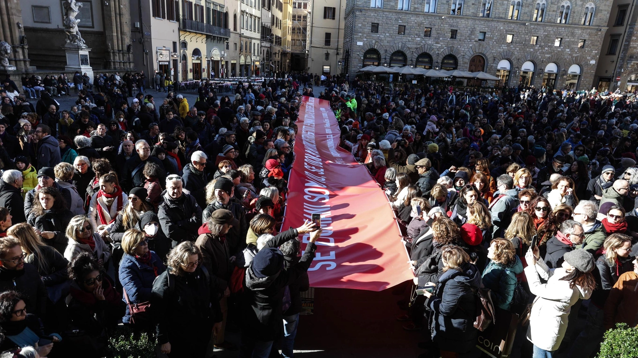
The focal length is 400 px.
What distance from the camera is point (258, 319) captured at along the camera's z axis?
3486mm

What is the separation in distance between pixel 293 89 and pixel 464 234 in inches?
796

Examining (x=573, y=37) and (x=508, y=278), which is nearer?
(x=508, y=278)

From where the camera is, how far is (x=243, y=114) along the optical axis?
11656mm

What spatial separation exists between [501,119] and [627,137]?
330cm

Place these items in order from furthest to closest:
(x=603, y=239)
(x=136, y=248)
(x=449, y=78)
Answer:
1. (x=449, y=78)
2. (x=603, y=239)
3. (x=136, y=248)

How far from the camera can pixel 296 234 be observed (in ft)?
12.3

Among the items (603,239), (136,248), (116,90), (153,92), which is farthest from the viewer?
(153,92)

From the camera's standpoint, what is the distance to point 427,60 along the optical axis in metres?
41.2

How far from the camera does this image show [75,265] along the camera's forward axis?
308 cm

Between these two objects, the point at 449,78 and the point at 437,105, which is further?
the point at 449,78

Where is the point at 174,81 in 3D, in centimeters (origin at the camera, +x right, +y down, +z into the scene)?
(-996, -672, 2753)

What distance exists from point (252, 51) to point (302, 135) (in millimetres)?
42980

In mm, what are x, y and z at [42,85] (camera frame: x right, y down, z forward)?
(-12745, -4333, 18359)

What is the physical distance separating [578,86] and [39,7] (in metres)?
48.9

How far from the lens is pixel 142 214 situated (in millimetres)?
4316

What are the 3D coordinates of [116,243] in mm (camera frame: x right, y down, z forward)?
(-2141, 678, 4211)

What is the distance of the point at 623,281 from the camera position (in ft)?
12.5

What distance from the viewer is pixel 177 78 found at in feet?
106

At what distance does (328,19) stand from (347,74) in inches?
585

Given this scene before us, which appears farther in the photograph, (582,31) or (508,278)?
(582,31)

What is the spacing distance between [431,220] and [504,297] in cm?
119

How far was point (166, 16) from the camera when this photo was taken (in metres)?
29.9
